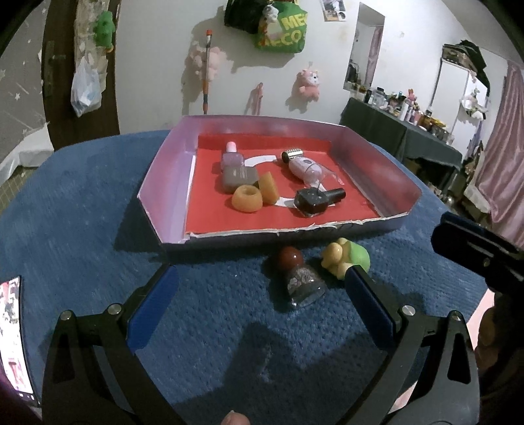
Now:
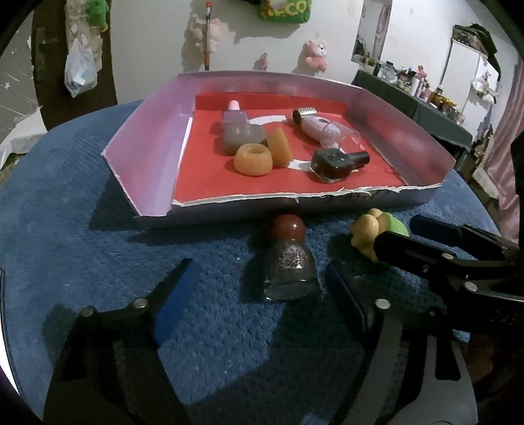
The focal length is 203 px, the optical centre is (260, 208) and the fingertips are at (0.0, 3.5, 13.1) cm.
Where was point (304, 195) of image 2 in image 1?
[283, 230]
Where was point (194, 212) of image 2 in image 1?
[204, 241]
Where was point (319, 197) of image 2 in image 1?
[294, 232]
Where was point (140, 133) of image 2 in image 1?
[159, 176]
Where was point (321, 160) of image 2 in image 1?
[301, 198]
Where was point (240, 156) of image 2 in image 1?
[236, 196]
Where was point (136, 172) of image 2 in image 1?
[158, 208]
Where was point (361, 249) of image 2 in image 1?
[329, 269]
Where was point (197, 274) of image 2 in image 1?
[206, 286]
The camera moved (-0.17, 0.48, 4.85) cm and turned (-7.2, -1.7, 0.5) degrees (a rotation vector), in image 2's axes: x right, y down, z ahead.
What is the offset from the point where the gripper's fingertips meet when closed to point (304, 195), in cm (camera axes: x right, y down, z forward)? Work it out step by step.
Match in image 1: (283, 230)
Lens distortion: small
Without the rotation = (283, 230) rotated by (7.2, 1.7, -0.5) degrees = (289, 204)
Shift in x = 289 - 304 = -15 px
Pixels from centre = 289 - 260 = 29 px
Depth = (focal length * move right - pixels from centre * move ahead) / shift = (203 * (-0.17) - 29 * 4.85) / (-15) = (-34.51 - 140.65) / (-15) = -175.16 / (-15) = 11.7 cm
Right of the camera = (x - centre x) * depth / focal length = (304 - 260) * 11.7 / 203 = 2.5 cm
Down from the camera = (y - centre y) * depth / focal length = (195 - 208) * 11.7 / 203 = -0.7 cm
From the fingertips = (right, down, depth) - fingertips = (2.5, -0.7, 11.7) - (0.0, 3.5, 13.1) = (2.5, -4.2, -1.4) cm
Between the fingers? no
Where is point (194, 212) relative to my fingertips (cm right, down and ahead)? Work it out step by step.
Match in image 1: (204, 241)
Lens distortion: small
Without the rotation = (204, 241) rotated by (7.2, 1.7, -0.5) degrees = (211, 216)
Shift in x = 211 - 194 = 17 px
Pixels from centre = 211 - 260 = -49 px
Depth = (focal length * move right - pixels from centre * move ahead) / shift = (203 * (-0.17) - (-49) * 4.85) / 17 = (-34.51 - (-237.65)) / 17 = 203.14 / 17 = 11.9 cm
Right of the camera: about -4.1 cm
Down from the camera: about 0.2 cm
From the fingertips = (right, down, depth) - fingertips = (-4.1, 0.2, 11.9) - (0.0, 3.5, 13.1) = (-4.1, -3.3, -1.2) cm
Between the fingers? no
